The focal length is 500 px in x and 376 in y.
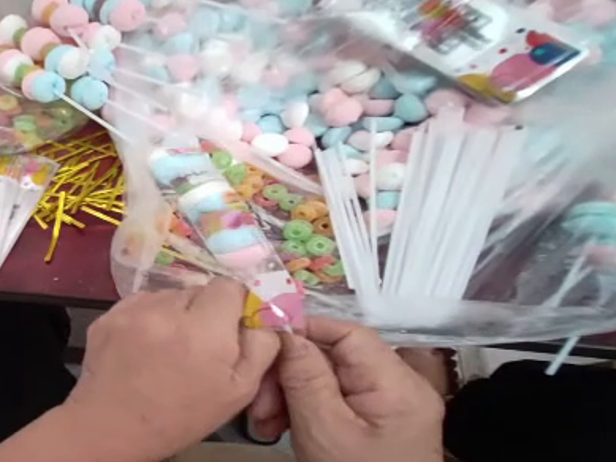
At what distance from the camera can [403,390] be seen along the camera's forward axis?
23.7 centimetres

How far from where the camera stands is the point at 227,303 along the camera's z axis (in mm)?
229

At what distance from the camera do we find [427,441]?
0.236 metres

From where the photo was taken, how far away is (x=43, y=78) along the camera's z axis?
0.321m

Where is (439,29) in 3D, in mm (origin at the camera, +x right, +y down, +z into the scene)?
(71, -168, 405)

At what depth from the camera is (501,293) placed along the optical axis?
0.391 metres

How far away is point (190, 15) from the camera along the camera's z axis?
371 millimetres

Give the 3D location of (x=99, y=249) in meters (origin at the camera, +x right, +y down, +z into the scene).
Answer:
(-0.136, 0.015, 0.332)

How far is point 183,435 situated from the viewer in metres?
0.201

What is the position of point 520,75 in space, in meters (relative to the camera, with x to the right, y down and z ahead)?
(0.114, -0.123, 0.409)

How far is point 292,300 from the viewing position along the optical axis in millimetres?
241

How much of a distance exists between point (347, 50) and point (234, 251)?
240 mm

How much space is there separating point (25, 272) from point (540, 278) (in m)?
0.324

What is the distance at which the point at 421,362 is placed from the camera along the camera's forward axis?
0.743 meters
